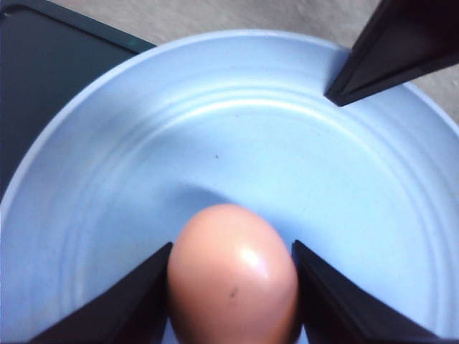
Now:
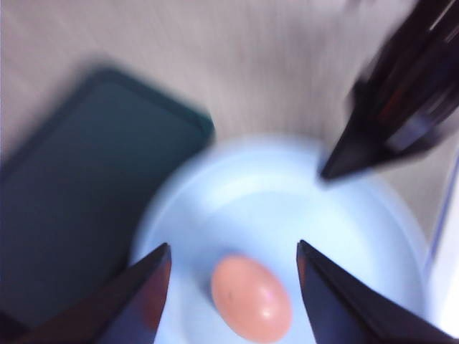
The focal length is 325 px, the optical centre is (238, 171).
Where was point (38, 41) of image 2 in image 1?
out of view
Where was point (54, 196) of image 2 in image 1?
out of view
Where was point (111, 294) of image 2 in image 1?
on the gripper
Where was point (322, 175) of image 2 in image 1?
moved
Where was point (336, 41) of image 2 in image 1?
out of view
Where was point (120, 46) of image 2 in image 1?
out of view
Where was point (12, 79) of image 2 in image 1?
out of view
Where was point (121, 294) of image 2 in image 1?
on the gripper
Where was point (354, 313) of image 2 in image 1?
on the gripper
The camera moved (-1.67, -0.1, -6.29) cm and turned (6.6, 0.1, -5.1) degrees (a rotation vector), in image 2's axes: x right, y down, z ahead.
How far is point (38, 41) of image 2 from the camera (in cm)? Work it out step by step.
Match in image 1: out of view, so can't triangulate
Depth ≈ 36.1 cm
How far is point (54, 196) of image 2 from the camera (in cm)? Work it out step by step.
Match in image 1: out of view, so can't triangulate
Depth ≈ 28.6 cm
